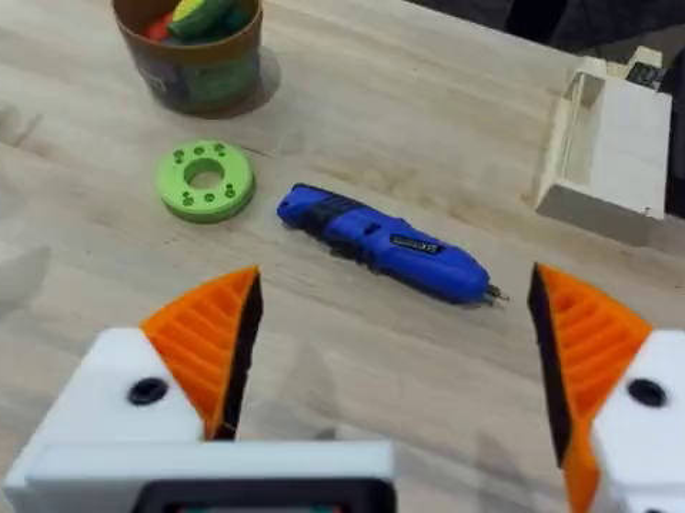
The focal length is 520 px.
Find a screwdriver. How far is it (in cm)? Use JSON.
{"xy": [386, 250], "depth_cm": 46.4}
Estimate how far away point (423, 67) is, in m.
0.641
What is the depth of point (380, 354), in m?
0.457
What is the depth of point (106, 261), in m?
0.467
